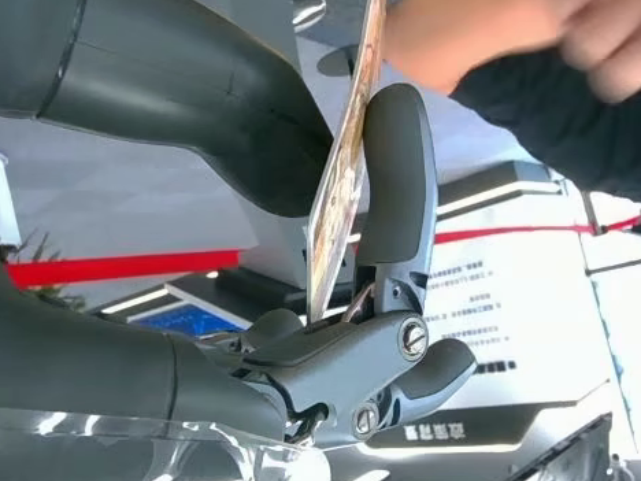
Measure the spot at pixel (315, 60) to the spot at pixel (485, 363), straight line. (in centimeters)
435
I want to know how far the spot at pixel (485, 363) is from the camera. (in centimeters)
608
camera distance: the spot at pixel (627, 110) less than the spot at pixel (289, 287)? Reply YES or NO.
YES.
What is the direct line distance between the spot at pixel (289, 287) and the spot at pixel (627, 110), in centimeters?
82
